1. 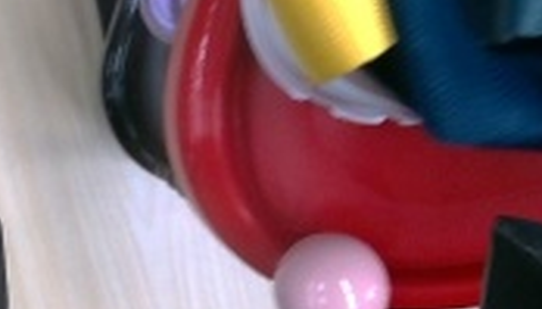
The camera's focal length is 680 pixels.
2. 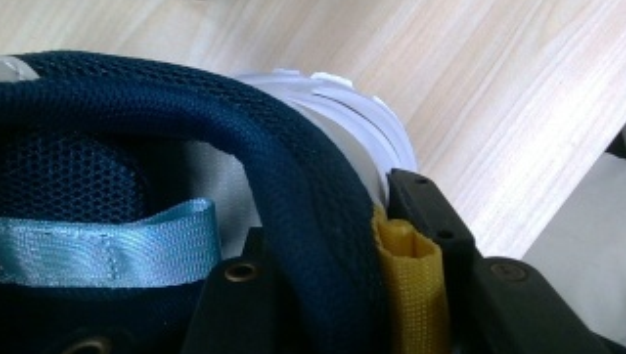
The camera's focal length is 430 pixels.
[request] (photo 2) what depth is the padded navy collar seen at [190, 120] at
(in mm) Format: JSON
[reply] {"answer_mm": 71}
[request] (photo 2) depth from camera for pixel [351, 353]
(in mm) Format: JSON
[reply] {"answer_mm": 65}
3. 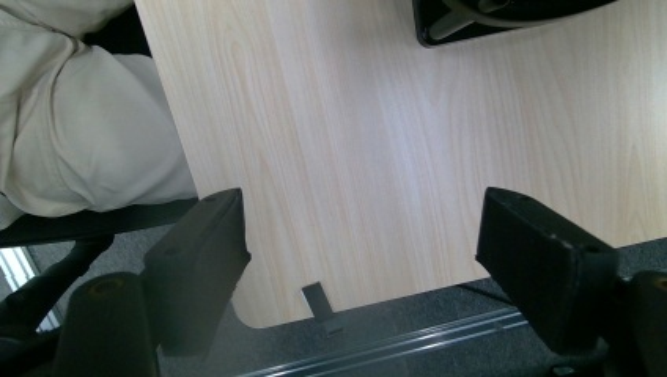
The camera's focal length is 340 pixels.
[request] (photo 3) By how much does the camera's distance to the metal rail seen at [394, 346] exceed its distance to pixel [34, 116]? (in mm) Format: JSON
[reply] {"answer_mm": 754}
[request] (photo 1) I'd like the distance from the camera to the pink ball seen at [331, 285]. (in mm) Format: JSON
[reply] {"answer_mm": 179}
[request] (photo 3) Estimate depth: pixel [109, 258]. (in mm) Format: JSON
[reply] {"answer_mm": 1000}
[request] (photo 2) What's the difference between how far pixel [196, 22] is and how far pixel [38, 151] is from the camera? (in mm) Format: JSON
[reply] {"answer_mm": 158}
